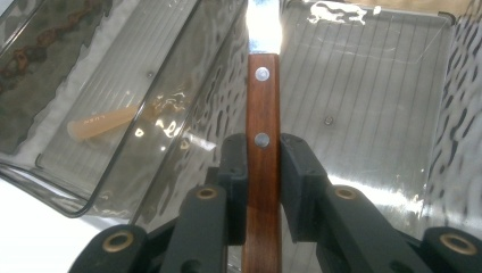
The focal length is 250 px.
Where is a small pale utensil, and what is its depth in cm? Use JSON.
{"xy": [102, 123], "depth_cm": 23.1}
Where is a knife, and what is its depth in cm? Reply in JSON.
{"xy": [262, 107], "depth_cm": 9.1}
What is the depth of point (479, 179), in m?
0.123
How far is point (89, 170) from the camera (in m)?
0.232
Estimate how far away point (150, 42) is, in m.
0.276
